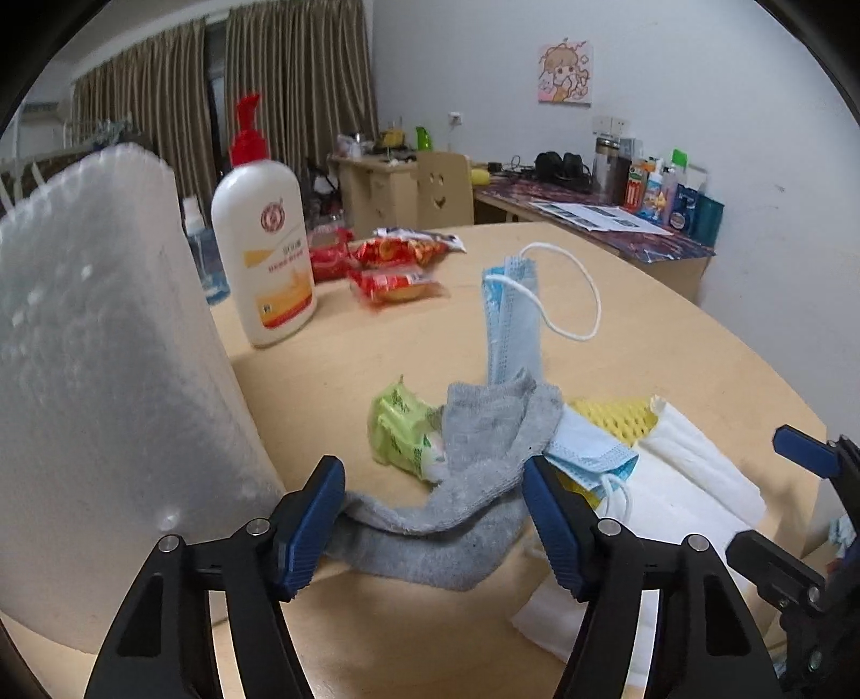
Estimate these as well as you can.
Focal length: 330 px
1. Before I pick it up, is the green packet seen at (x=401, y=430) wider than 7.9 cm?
nope
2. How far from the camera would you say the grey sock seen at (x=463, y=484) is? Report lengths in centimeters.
Estimated at 11.8 cm.
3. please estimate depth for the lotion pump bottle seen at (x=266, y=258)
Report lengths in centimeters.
Looks like 21.0 cm.
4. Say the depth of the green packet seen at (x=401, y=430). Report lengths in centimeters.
It's 14.4 cm away.
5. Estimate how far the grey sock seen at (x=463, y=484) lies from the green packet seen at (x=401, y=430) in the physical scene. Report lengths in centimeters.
I'd say 3.9 cm.
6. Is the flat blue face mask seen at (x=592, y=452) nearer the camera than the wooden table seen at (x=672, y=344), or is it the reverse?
That would be the flat blue face mask.
